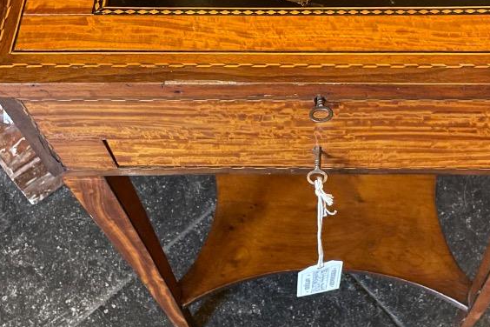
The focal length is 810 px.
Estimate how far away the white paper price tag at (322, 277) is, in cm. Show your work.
Endpoints: (296, 282), (342, 274)
True size ≈ 6.0 cm
Size in the image = √((342 − 296)² + (282 − 274)²) = 47 px
Depth = focal length × true size ÷ size in the image = 810 × 6.0 ÷ 47 = 103.4 cm
